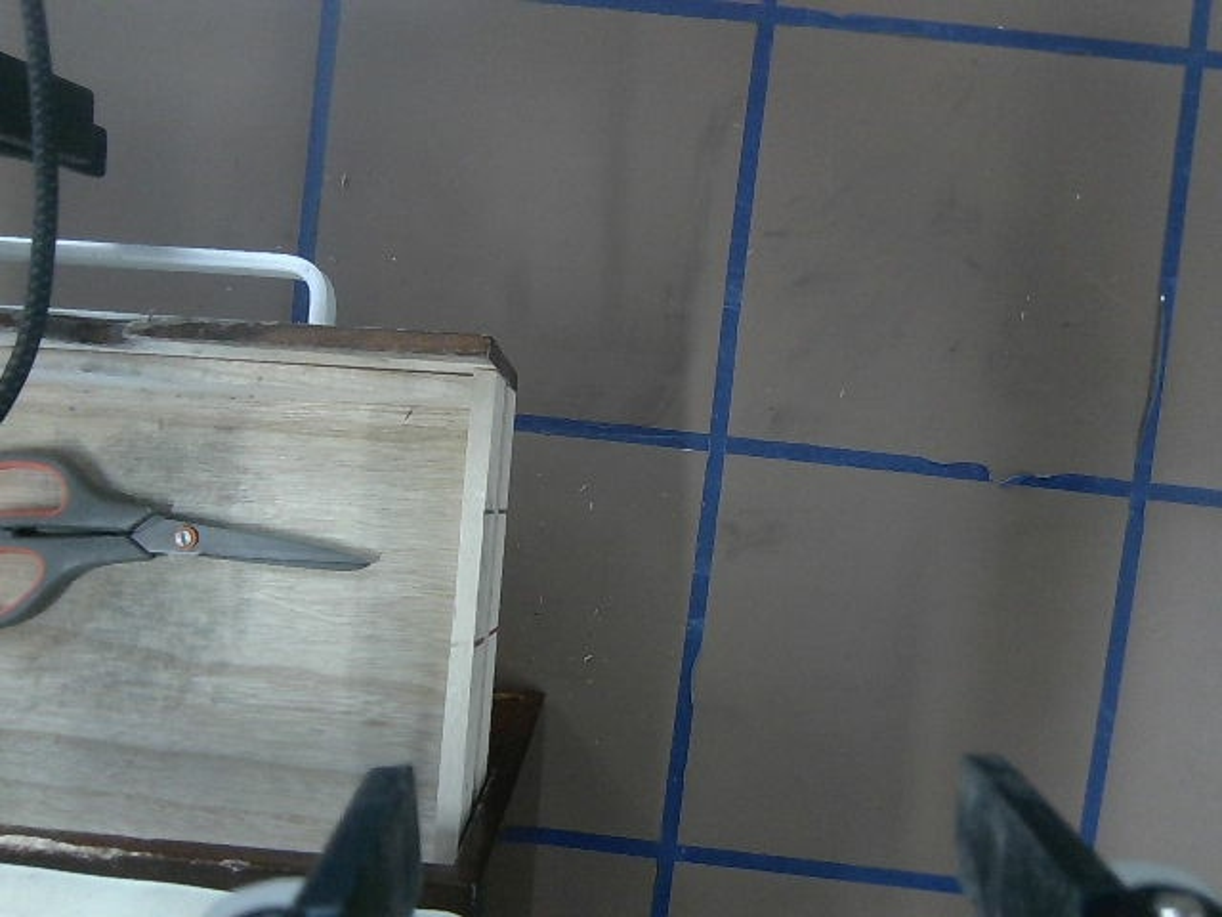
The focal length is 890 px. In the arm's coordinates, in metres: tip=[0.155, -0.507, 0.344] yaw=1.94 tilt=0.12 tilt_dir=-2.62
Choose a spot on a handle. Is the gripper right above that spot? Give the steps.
Handle: pixel (41, 564)
Where the gripper would land: (654, 569)
Offset right in the picture ≈ -0.273 m
Offset up in the picture ≈ 0.021 m
Picture right, in the arm's axes = (cos(yaw), sin(yaw)) = (cos(1.94), sin(1.94)) = (-0.361, 0.933)
Picture up, in the arm's axes = (-sin(yaw), cos(yaw)) = (-0.933, -0.361)
Move = offset right × picture right + offset up × picture up = -0.273 × (-0.361, 0.933) + 0.021 × (-0.933, -0.361) = (0.079, -0.262) m
Target = tip + move = (0.155, -0.507) + (0.079, -0.262) = (0.234, -0.769) m
Length of the move = √(0.079² + (-0.262)²) = 0.274 m
Lined up (within 0.02 m)? 0.274 ≥ 0.02, so no
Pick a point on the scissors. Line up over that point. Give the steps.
Scissors: pixel (65, 526)
Where the gripper would land: (654, 569)
Offset right in the picture ≈ -0.258 m
Offset up in the picture ≈ 0.038 m
Picture right, in the arm's axes = (cos(yaw), sin(yaw)) = (cos(1.94), sin(1.94)) = (-0.361, 0.933)
Picture up, in the arm's axes = (-sin(yaw), cos(yaw)) = (-0.933, -0.361)
Move = offset right × picture right + offset up × picture up = -0.258 × (-0.361, 0.933) + 0.038 × (-0.933, -0.361) = (0.058, -0.254) m
Target = tip + move = (0.155, -0.507) + (0.058, -0.254) = (0.213, -0.761) m
Length of the move = √(0.058² + (-0.254)²) = 0.261 m
Lined up before moving (within 0.02 m)? 0.261 ≥ 0.02, so no
